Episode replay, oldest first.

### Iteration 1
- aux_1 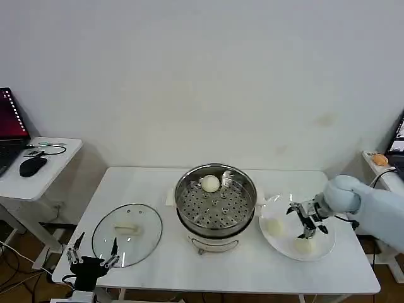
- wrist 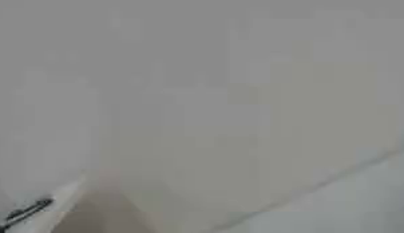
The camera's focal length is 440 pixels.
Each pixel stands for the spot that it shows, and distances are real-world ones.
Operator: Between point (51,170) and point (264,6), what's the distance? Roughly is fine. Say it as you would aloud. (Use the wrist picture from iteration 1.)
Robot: forty-six centimetres

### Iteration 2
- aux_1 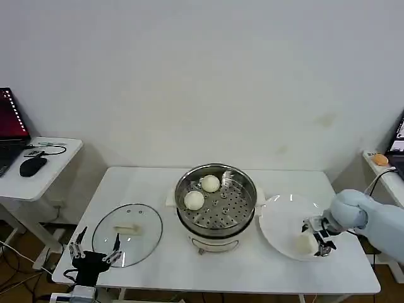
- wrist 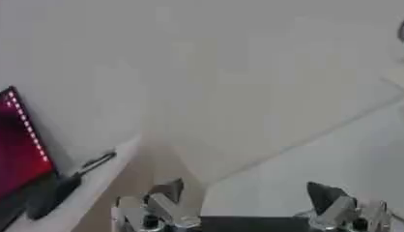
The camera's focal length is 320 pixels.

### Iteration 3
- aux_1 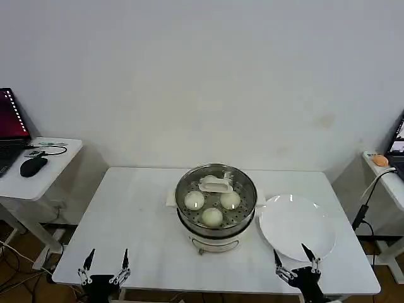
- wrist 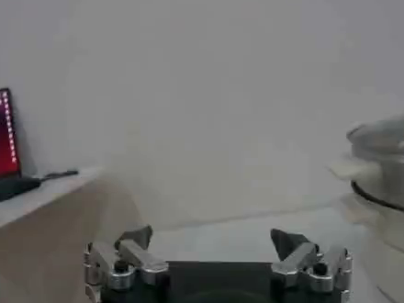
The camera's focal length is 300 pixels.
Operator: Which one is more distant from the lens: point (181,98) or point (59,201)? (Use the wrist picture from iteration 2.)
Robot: point (181,98)
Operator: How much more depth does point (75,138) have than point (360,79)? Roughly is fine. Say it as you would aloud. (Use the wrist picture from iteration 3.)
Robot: twelve centimetres
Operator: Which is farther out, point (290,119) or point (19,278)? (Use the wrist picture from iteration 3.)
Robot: point (19,278)
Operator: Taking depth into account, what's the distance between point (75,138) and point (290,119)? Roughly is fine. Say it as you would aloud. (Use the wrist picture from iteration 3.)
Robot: fifty-six centimetres
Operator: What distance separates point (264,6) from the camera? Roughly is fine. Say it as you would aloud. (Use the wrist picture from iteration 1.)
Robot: sixty-eight centimetres
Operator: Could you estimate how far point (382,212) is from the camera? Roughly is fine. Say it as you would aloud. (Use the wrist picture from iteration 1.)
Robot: fifty-nine centimetres
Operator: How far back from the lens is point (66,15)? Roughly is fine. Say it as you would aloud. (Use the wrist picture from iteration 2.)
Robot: seventy-three centimetres
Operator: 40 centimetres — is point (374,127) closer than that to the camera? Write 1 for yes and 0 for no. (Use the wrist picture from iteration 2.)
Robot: 0
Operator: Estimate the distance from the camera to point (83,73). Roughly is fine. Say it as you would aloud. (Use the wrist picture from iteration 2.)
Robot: seventy-seven centimetres
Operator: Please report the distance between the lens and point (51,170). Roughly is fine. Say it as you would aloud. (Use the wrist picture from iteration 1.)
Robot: seventy-nine centimetres
